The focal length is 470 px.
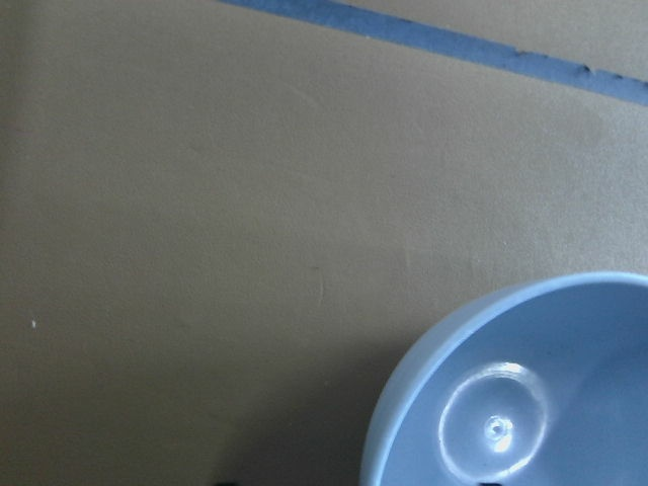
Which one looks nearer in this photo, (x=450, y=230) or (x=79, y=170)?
(x=79, y=170)

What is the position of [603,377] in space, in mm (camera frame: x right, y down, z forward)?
(100, 47, 168)

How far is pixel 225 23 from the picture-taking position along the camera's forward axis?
0.544ft

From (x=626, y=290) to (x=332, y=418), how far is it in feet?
0.353

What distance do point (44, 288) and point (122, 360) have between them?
1.41 inches

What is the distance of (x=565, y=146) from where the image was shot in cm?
18.9

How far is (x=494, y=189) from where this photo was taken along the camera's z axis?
0.185 metres

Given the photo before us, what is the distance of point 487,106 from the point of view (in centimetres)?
18.3

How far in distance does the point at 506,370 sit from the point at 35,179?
177mm

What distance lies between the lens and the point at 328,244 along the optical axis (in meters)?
0.175

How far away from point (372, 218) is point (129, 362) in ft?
0.332

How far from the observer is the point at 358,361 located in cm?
17.8

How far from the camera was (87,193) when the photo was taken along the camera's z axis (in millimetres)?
160

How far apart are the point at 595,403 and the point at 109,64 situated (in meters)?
0.210

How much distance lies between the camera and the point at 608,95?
0.191 m

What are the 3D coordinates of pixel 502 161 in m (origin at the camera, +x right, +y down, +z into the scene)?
(0.070, -0.033, 0.185)

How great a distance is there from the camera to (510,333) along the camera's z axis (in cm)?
16.0

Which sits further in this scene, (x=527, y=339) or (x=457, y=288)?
(x=457, y=288)

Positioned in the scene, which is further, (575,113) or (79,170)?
(575,113)

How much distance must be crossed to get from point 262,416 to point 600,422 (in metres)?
0.124

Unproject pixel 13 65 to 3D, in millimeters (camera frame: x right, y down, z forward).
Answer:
(-103, -60, 155)
